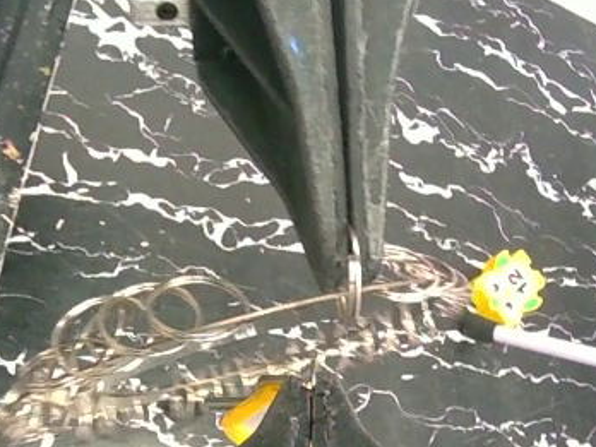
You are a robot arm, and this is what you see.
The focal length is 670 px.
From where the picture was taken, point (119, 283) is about 0.433 m away.
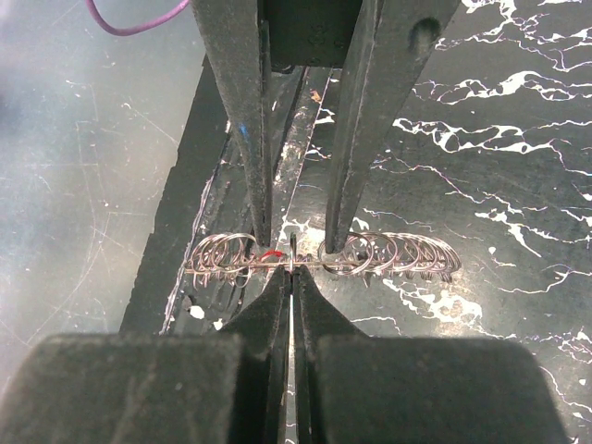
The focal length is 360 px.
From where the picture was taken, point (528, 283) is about 0.315 m away.
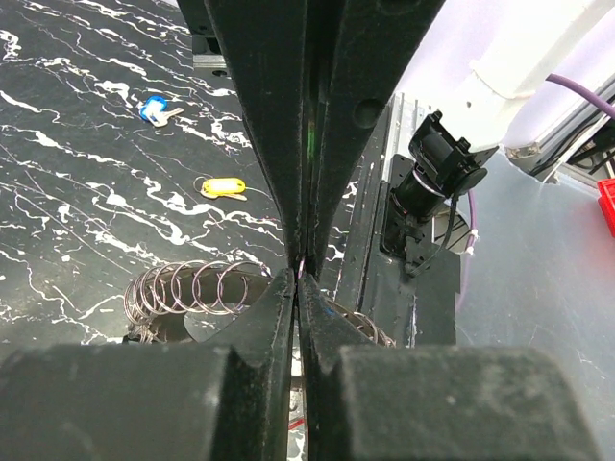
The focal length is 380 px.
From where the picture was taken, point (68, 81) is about 0.468 m away.
